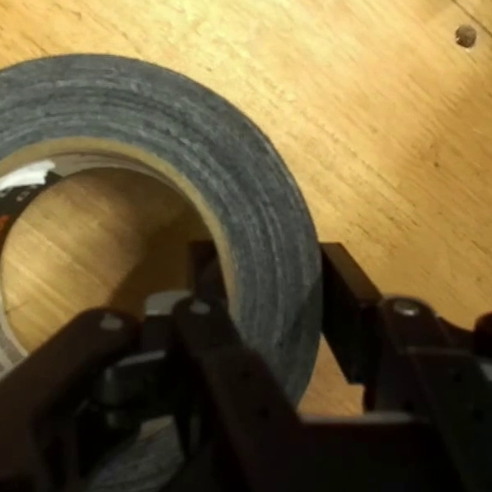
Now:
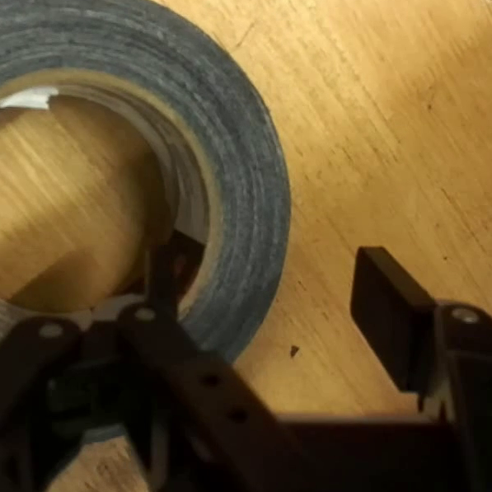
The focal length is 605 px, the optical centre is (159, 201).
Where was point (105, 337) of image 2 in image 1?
on the gripper
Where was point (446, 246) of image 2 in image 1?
out of view
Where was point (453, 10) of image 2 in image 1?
[434, 68]
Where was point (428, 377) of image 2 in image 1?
on the gripper
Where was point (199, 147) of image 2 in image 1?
moved
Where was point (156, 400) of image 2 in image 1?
on the gripper
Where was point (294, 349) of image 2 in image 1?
hidden
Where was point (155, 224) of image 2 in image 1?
hidden
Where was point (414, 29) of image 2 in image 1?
[399, 95]
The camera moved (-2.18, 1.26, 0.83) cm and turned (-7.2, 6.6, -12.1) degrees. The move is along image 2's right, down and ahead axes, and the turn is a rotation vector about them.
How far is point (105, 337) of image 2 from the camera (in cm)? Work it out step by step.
In image 1: it moves with the camera, so can't triangulate
Depth ≈ 12.5 cm
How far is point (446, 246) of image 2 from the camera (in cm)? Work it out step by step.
In image 1: out of view, so can't triangulate
Depth ≈ 25.0 cm
